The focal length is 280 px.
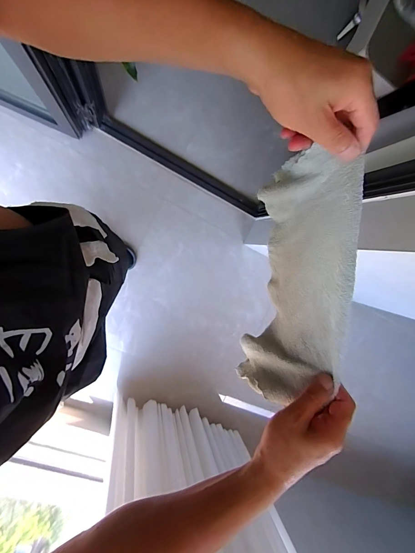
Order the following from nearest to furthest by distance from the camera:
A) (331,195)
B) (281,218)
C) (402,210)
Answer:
(331,195) → (281,218) → (402,210)

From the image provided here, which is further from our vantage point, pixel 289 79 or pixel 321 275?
pixel 321 275

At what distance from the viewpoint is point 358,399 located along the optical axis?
1862 mm

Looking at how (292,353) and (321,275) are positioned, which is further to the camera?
(292,353)

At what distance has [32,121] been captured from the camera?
123.3 centimetres

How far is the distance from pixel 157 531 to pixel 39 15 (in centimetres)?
47.0

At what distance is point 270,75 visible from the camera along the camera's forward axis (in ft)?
0.702

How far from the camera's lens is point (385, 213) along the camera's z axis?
2.321ft

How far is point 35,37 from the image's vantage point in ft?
0.777

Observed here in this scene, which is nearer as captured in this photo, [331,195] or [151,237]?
[331,195]

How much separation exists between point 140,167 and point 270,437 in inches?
52.53

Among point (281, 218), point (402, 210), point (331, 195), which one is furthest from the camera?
point (402, 210)

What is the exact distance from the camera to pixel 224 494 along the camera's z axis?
0.970 feet

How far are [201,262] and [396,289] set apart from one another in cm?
97.7

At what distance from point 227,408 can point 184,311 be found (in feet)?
2.015

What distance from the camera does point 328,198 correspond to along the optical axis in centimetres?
30.8

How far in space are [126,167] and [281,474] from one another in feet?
4.534

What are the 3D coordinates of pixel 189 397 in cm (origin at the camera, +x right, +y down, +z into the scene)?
(-10.2, 68.3, 158.8)

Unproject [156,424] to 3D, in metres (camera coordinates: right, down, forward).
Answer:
(-0.266, 0.773, 1.460)

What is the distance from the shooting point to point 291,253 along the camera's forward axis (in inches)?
15.00

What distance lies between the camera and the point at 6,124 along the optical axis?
1.237 metres

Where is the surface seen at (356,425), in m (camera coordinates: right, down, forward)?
(1.058, 1.064, 1.999)

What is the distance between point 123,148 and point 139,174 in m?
0.131
